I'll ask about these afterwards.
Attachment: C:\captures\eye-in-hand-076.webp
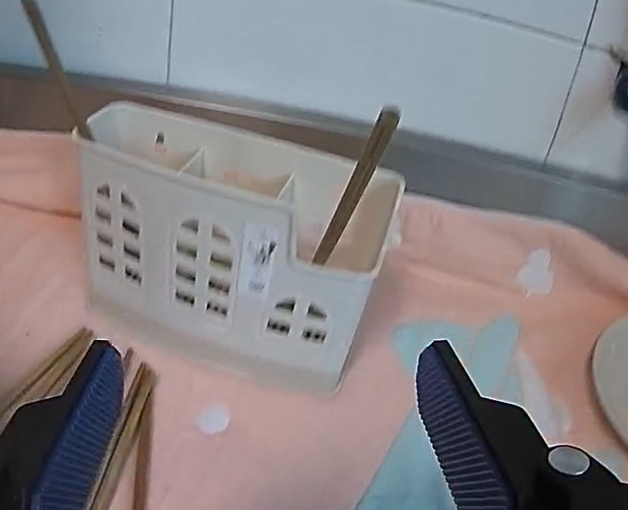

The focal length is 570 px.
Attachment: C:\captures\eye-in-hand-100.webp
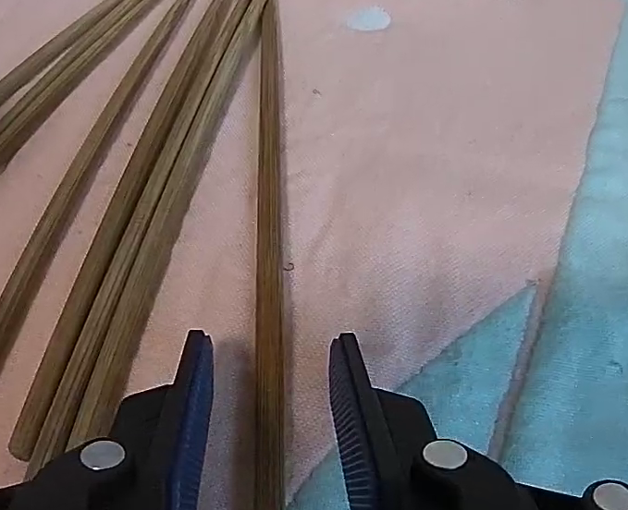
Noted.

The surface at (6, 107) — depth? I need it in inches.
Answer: around 7.8 inches
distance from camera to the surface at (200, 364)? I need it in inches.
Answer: around 4.3 inches
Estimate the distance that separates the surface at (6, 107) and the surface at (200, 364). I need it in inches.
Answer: around 6.1 inches
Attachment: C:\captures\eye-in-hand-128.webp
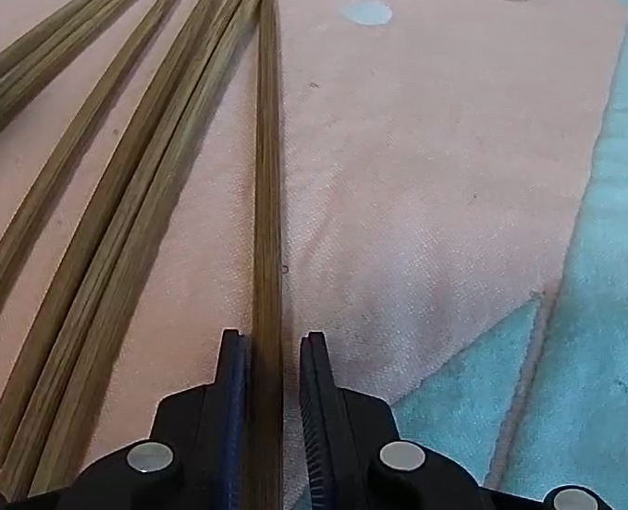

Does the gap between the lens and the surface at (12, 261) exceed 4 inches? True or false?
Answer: true
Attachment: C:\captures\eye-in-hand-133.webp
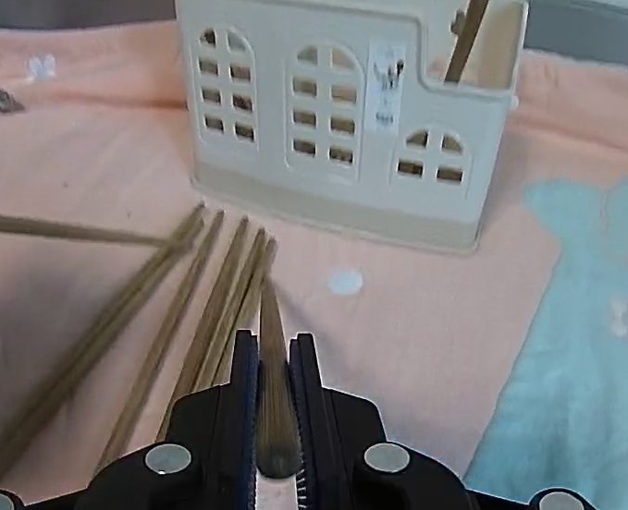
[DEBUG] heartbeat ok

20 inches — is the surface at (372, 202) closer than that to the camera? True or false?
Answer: true
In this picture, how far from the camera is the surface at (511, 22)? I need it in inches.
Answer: around 10.9 inches
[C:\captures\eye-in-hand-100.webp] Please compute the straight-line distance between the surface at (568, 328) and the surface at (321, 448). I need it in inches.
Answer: around 2.8 inches
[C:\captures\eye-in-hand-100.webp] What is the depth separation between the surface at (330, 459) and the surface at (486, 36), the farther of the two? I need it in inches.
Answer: around 3.8 inches
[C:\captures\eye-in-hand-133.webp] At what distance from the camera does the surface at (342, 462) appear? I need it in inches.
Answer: around 3.1 inches
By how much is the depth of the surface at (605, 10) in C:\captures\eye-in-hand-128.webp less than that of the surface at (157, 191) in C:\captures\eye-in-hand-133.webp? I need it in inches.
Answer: 5.2 inches
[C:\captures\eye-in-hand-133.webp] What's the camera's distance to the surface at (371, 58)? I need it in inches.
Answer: around 10.5 inches
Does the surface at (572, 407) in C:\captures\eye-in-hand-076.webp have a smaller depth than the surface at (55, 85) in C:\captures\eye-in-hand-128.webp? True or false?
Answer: false
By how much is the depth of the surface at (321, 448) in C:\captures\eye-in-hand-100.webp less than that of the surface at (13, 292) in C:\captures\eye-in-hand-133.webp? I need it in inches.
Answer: 6.7 inches
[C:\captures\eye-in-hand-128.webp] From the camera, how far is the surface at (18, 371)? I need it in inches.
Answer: around 4.7 inches
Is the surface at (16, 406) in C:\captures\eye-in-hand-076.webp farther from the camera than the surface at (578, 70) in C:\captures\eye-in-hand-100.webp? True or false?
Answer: true
